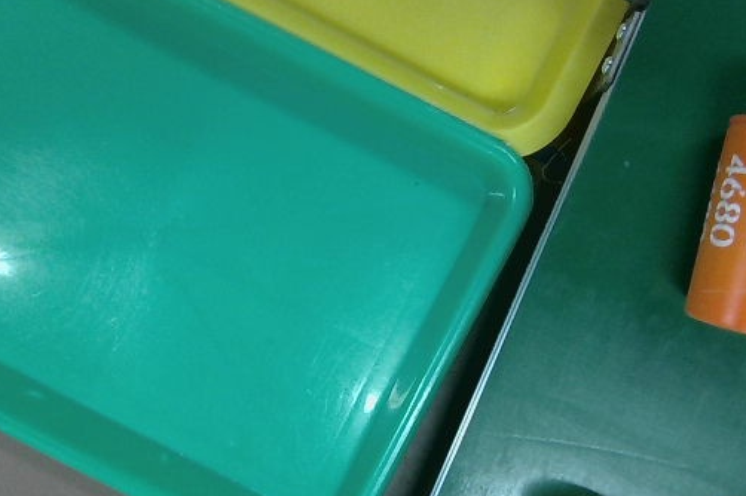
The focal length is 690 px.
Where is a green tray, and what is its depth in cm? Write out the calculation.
Location: (238, 247)
Endpoints: (52, 455), (267, 25)
Span in pixels = sqrt((267 - 52)^2 + (455 - 25)^2) = 481 px
Physical span ≈ 24.8 cm
Distance from the camera = focal length * physical span / span in pixels = 690 * 24.8 / 481 = 35.6 cm
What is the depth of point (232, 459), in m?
0.381
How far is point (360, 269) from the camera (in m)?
0.363
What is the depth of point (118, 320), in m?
0.372
